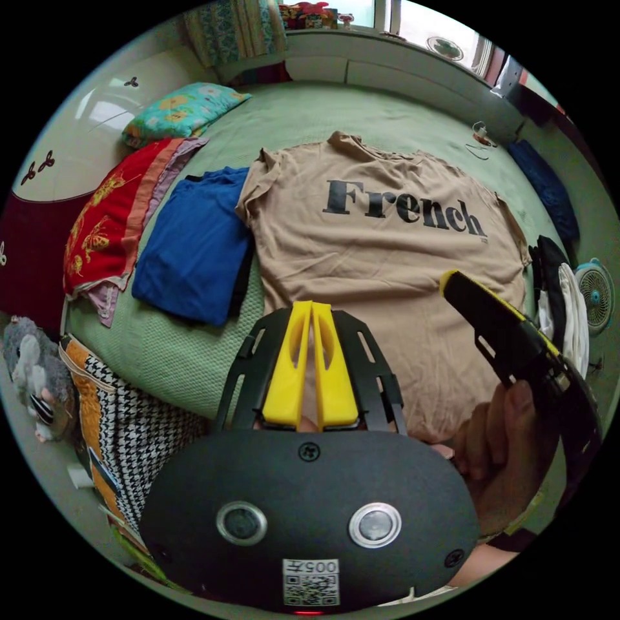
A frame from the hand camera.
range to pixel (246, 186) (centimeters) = 25.6
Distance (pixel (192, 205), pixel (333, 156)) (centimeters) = 32.1
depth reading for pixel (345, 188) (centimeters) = 29.1
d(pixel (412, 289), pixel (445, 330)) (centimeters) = 9.3
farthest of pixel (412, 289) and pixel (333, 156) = pixel (333, 156)
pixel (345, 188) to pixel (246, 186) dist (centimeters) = 18.2
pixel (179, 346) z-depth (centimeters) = 26.6
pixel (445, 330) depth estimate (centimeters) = 25.2
